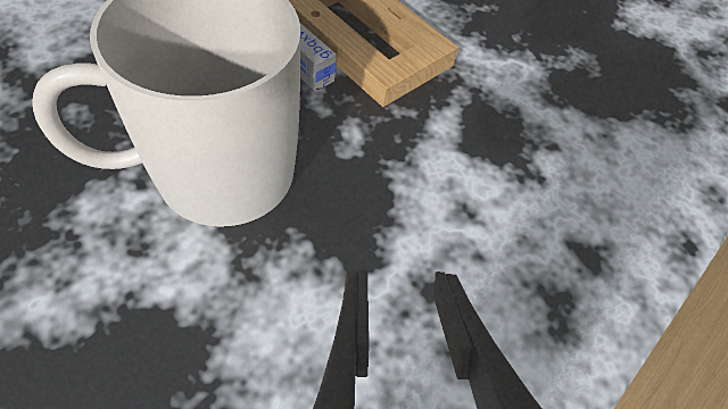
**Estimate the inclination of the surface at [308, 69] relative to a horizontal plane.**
approx. 90°

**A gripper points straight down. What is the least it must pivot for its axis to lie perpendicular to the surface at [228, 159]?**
approx. 89°

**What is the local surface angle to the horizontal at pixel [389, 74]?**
approx. 0°

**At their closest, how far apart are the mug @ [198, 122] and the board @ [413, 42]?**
approx. 74 mm

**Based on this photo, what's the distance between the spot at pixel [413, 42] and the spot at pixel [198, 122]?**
approx. 215 mm

